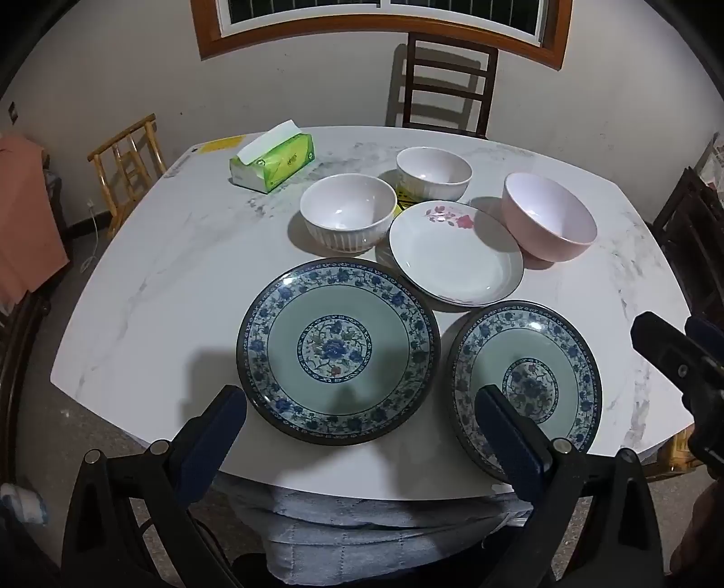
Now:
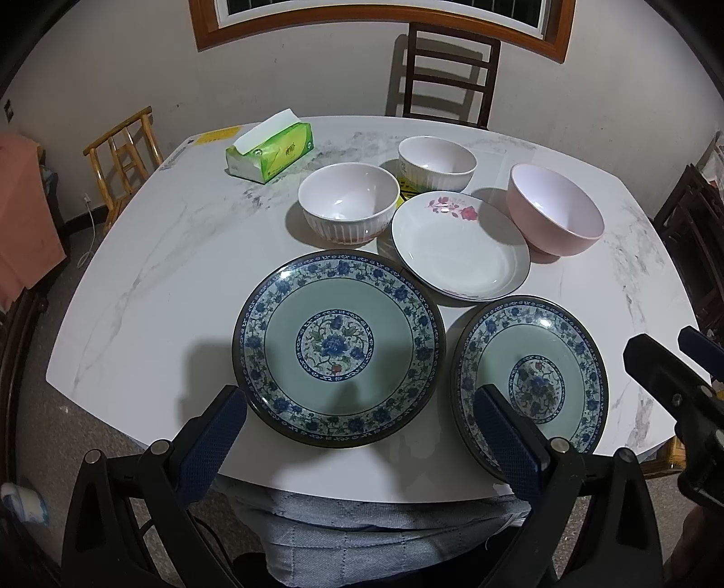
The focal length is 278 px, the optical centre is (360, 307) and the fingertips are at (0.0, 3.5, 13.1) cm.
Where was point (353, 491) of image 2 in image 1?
[351, 488]
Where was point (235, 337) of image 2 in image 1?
[239, 340]
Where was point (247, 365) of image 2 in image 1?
[251, 367]
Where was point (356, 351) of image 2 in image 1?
[355, 354]
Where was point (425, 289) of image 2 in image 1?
[421, 295]
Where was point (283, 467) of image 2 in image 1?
[284, 465]
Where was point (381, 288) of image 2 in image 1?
[379, 295]
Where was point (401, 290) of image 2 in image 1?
[398, 296]
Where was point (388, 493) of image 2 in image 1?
[386, 491]
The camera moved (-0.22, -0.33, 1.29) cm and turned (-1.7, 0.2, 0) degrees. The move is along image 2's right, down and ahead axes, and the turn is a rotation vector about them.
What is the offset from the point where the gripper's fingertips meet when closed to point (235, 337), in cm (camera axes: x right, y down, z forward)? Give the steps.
Match in image 1: (239, 340)
Lens distortion: small
Without the rotation = (239, 340) rotated by (1.7, -0.2, 0) degrees = (238, 332)
Shift in y = 332 - 337 = -5 px, too small to triangulate
Depth ≈ 24.6 cm
Right of the camera ≈ -11.9 cm
Down from the camera ≈ 2.8 cm
Offset = (right, down, depth) - fingertips = (-11.9, 2.8, 24.6) - (0.0, 3.5, 13.1) = (-11.9, -0.7, 11.5) cm
Between the fingers? no
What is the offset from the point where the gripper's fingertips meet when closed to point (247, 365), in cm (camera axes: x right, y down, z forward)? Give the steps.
Match in image 1: (251, 367)
Lens distortion: small
Without the rotation = (251, 367) rotated by (1.7, -0.2, 0) degrees = (251, 358)
Shift in y = 358 - 365 = -7 px, too small to triangulate
Depth ≈ 23.8 cm
Right of the camera ≈ -10.4 cm
Down from the camera ≈ 5.4 cm
Offset = (right, down, depth) - fingertips = (-10.4, 5.4, 23.8) - (0.0, 3.5, 13.1) = (-10.4, 1.9, 10.7) cm
Between the fingers? no
